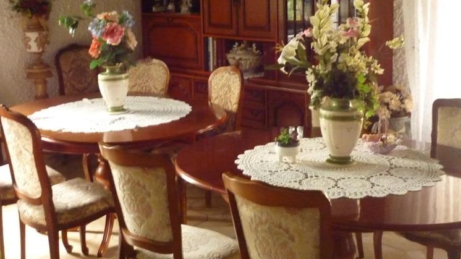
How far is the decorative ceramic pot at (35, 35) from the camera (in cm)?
498.4
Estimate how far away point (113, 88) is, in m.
3.59
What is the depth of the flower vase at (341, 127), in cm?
246.9
